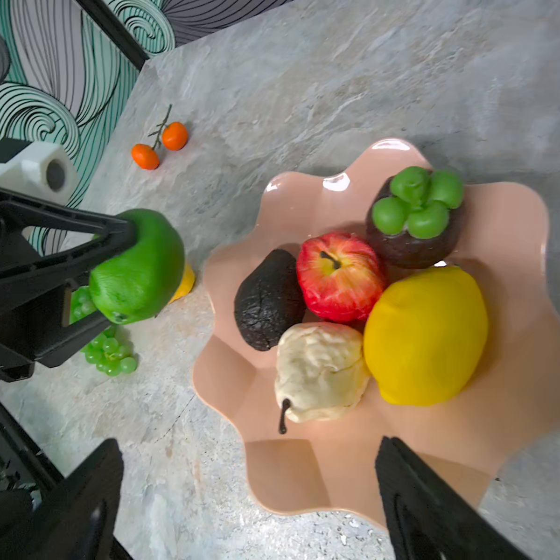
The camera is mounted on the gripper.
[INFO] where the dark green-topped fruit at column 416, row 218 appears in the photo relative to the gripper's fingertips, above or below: above
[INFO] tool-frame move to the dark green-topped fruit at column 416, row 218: 3.9 inches to the right; 1.3 inches up; 4.5 inches forward
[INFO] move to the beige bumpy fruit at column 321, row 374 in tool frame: 1.9 inches to the right; 2.1 inches down; 3.5 inches forward
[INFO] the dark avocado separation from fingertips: 5.9 inches
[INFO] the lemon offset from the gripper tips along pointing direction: 3.2 inches
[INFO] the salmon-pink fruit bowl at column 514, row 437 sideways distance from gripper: 5.3 inches to the right
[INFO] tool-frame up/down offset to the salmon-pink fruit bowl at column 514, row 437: 2.0 inches down
